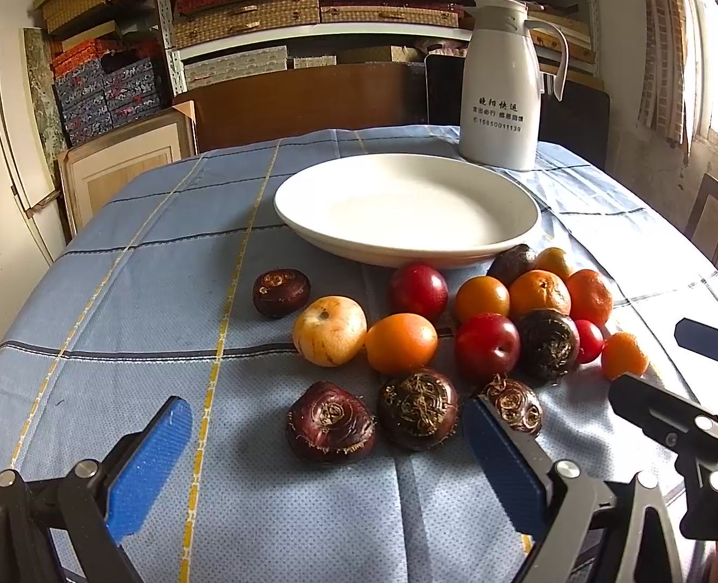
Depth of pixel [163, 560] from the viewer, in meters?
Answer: 0.096m
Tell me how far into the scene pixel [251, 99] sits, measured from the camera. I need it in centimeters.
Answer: 102.4cm
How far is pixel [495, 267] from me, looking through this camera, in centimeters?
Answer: 21.8cm
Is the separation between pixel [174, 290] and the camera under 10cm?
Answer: no
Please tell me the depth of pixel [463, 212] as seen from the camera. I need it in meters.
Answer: 0.334m
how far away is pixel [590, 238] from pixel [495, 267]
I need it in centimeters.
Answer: 20.7cm
